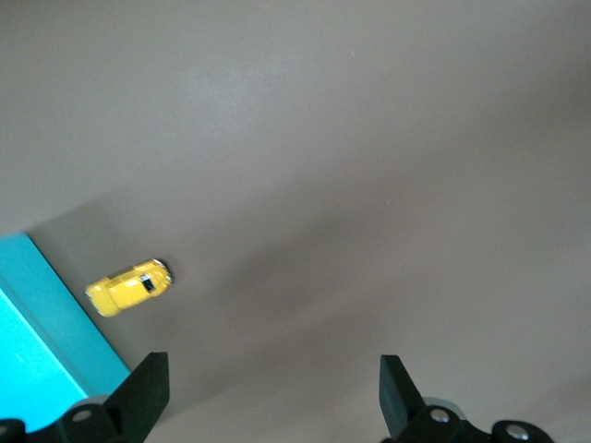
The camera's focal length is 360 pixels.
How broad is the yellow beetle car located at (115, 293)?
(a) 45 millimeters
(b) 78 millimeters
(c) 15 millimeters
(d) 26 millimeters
a

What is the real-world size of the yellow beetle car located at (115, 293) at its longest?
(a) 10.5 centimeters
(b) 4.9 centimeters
a

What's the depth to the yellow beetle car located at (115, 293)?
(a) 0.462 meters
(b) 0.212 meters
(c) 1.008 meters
a

